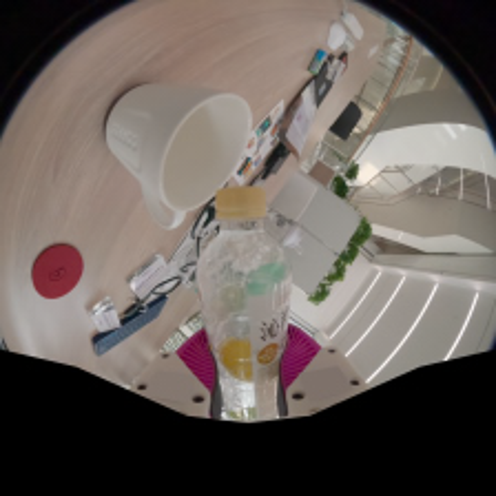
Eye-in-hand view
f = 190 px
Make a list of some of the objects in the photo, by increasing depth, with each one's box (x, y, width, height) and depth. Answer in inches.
- white mug: [106, 84, 146, 146], 5.4 in
- dark blue case: [93, 297, 75, 59], 11.6 in
- black eyeglasses: [122, 277, 60, 42], 15.3 in
- black office chair: [330, 102, 33, 38], 49.5 in
- green plant: [308, 217, 64, 89], 110.6 in
- green plant: [345, 162, 14, 17], 112.6 in
- green plant: [332, 177, 18, 22], 118.9 in

